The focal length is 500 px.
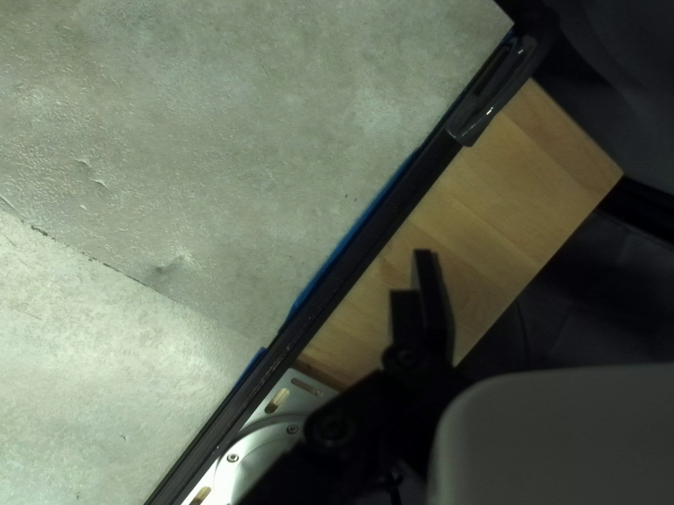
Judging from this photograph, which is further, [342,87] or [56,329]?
[56,329]

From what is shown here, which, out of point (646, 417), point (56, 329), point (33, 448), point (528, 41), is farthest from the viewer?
point (33, 448)

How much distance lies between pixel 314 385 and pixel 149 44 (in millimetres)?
279

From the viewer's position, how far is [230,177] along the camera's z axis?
35.2cm

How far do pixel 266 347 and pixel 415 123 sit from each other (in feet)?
0.685

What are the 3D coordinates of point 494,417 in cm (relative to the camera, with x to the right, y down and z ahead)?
(2.4, 2.5, 7.3)

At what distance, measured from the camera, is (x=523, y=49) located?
0.316m

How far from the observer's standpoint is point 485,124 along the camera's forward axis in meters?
0.330

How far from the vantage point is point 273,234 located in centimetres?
37.1

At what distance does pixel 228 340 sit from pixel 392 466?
0.309 metres

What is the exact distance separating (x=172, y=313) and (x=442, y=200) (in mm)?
223

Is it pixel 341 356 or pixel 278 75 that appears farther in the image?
pixel 341 356

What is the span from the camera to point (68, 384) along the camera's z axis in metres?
0.394

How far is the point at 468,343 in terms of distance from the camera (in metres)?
0.429

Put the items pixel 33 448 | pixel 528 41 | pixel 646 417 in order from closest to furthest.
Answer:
pixel 646 417 → pixel 528 41 → pixel 33 448

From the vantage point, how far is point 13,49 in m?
0.308

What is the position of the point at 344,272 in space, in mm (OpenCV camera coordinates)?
(6, 15, 374)

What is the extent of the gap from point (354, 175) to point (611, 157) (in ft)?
0.697

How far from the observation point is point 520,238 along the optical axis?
1.326ft

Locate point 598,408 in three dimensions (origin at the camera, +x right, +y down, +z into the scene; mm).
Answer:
(39, 23, 72)

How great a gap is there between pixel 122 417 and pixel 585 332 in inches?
52.88

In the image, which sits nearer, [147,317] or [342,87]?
[342,87]

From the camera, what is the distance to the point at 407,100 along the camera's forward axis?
34.8 cm
